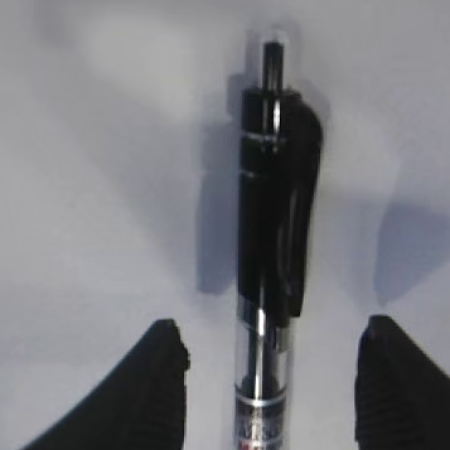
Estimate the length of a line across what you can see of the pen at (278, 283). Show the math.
Physical span ≈ 1.4 cm
Opposite edges: (237, 282), (303, 284)
Apparent span = sqrt((303 - 237)^2 + (284 - 282)^2) = 66 px
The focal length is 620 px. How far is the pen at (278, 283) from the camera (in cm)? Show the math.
Distance from the camera = focal length * physical span / apparent span = 620 * 1.4 / 66 = 13.2 cm
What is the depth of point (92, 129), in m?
0.128
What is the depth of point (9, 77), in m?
0.126
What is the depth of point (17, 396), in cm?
15.1
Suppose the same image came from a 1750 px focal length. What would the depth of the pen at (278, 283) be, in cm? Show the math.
Distance from the camera = focal length * physical span / apparent span = 1750 * 1.4 / 66 = 37.1 cm
